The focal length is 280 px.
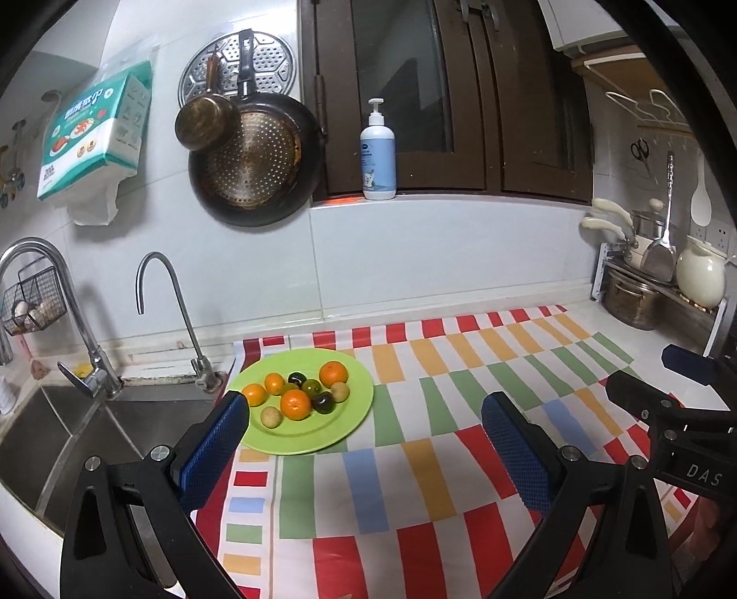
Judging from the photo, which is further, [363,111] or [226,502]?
[363,111]

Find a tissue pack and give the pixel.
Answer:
(92, 138)

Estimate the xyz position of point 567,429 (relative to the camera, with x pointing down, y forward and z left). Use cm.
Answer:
(15.3, 28.0, -26.5)

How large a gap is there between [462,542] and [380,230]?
46.0cm

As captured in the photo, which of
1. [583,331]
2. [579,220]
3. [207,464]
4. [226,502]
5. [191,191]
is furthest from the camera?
[579,220]

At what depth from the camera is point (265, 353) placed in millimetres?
500

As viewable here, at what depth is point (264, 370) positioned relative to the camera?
0.434 m

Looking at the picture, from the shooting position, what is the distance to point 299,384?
15.42 inches

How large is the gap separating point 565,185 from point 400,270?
20.61 inches

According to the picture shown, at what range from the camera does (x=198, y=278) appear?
453mm

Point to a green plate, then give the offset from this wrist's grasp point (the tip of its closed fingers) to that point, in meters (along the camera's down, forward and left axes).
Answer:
(359, 409), offset (0.088, 0.215, 0.007)

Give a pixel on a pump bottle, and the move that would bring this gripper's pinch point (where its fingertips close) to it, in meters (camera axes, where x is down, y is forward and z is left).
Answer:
[378,152], offset (-0.302, 0.288, -0.022)

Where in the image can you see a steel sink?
(55, 437)

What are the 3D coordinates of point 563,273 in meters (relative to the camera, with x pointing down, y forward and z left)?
(-0.099, 0.578, -0.494)

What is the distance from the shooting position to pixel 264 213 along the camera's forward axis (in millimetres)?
402

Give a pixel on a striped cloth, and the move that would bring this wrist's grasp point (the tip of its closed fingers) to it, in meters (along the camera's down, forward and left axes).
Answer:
(460,414), offset (0.099, 0.210, -0.125)

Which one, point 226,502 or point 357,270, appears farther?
point 357,270

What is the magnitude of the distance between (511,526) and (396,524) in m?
0.115

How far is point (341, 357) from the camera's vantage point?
449mm

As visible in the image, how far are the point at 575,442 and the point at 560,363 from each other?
0.587 ft

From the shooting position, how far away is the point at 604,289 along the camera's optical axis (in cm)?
56.4

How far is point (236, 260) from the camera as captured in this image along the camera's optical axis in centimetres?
45.4
